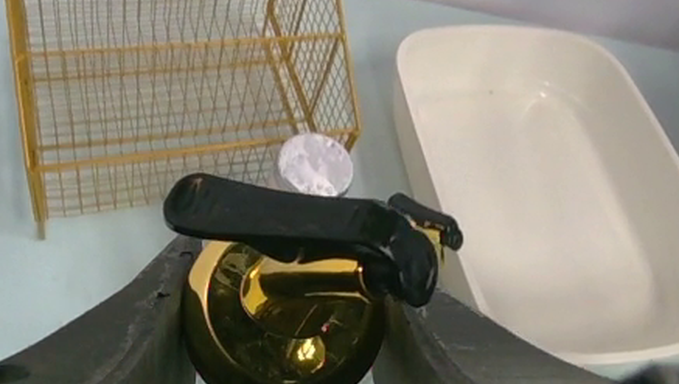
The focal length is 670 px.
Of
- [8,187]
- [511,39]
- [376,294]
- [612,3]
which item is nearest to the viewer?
[376,294]

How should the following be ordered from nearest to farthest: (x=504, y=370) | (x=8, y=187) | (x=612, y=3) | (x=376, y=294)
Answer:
(x=504, y=370) → (x=376, y=294) → (x=8, y=187) → (x=612, y=3)

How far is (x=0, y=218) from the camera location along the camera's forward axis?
0.548 meters

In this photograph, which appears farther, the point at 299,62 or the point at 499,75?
the point at 499,75

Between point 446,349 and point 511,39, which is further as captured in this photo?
point 511,39

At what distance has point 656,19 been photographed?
89.0 cm

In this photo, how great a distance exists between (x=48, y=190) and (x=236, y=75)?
22.5 cm

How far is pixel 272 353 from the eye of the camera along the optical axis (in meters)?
0.112

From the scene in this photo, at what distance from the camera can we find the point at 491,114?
0.759 meters

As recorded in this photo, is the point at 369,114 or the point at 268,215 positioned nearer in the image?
the point at 268,215

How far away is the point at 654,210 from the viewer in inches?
27.81

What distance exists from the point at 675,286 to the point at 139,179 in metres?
0.527

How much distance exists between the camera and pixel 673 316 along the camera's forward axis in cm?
66.4

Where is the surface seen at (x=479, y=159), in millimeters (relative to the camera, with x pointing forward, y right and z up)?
(720, 147, 35)

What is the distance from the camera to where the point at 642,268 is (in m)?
0.704

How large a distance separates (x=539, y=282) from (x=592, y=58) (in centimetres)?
26.8

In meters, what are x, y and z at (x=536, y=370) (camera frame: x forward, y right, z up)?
(0.077, 0.022, -0.020)

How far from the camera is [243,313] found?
11.1cm

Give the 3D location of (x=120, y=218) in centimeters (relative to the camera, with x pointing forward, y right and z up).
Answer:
(57.8, -19.3, -2.3)

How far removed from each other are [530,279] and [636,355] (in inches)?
4.96

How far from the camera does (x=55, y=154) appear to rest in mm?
590

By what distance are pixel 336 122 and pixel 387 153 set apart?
8.7 cm

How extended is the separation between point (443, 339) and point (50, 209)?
0.544 metres
